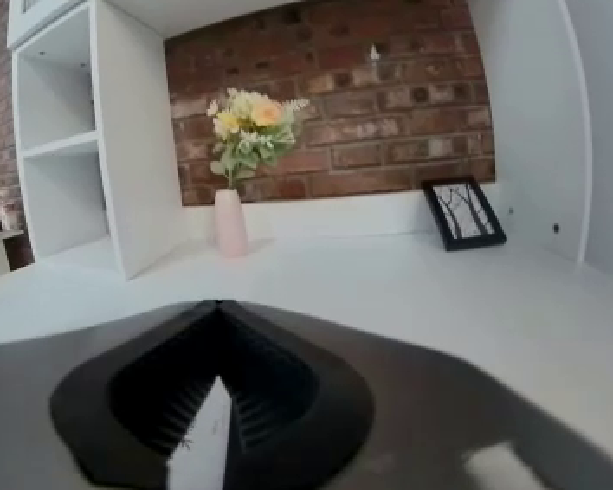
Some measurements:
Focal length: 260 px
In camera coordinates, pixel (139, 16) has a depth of 11.6 inches.
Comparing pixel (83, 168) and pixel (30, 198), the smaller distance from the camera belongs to pixel (30, 198).
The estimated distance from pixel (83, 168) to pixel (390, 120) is 29.7 inches.
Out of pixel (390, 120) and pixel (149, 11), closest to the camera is pixel (149, 11).
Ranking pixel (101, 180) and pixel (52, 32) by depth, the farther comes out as pixel (101, 180).
